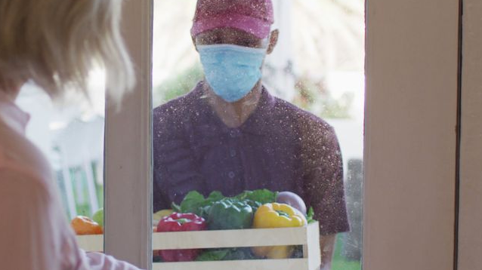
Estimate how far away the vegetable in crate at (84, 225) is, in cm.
140.7
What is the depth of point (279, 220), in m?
1.303
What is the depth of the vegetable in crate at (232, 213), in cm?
132.4
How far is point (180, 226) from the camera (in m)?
1.352
